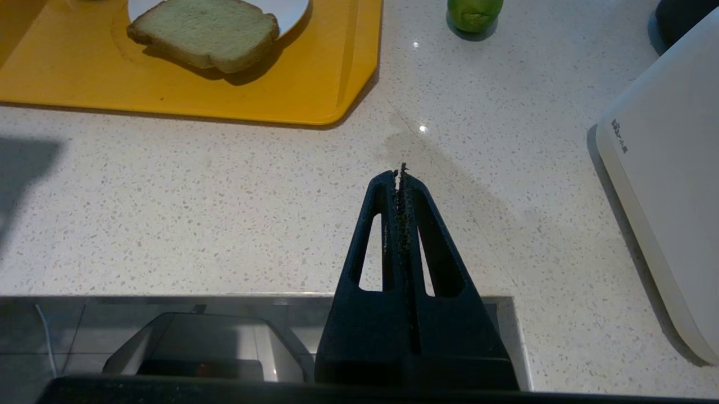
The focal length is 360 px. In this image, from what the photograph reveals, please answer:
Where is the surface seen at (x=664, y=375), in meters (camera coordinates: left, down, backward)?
(-0.234, 0.134, -0.278)

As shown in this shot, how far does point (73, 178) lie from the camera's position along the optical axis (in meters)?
0.328

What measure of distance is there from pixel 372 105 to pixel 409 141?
5.7 centimetres

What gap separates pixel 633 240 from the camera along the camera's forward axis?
1.074ft

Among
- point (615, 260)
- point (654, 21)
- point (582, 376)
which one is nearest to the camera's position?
point (582, 376)

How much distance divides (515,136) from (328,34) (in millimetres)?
237

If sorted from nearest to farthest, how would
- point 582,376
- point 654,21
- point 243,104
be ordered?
point 582,376 → point 243,104 → point 654,21

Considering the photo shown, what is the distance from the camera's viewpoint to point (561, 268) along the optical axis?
0.313 metres

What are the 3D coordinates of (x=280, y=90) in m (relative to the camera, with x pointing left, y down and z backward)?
(0.085, -0.118, -0.380)

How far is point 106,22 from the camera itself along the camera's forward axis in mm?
412

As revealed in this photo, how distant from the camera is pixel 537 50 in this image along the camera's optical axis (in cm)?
42.5

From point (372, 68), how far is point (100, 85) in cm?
28.2

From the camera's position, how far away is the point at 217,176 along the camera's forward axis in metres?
0.335

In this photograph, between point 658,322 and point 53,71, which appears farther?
point 53,71

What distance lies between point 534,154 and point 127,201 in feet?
1.270

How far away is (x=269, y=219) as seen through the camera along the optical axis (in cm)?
32.0

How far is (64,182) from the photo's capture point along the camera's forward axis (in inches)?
12.83

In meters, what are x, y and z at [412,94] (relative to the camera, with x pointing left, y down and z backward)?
(-0.054, -0.115, -0.386)

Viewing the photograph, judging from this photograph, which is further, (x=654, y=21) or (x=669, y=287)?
(x=654, y=21)

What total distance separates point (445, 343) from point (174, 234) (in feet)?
0.974

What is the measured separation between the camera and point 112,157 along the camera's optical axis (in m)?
0.338

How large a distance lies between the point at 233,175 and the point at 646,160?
355 mm

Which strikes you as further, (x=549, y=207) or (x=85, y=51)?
(x=85, y=51)
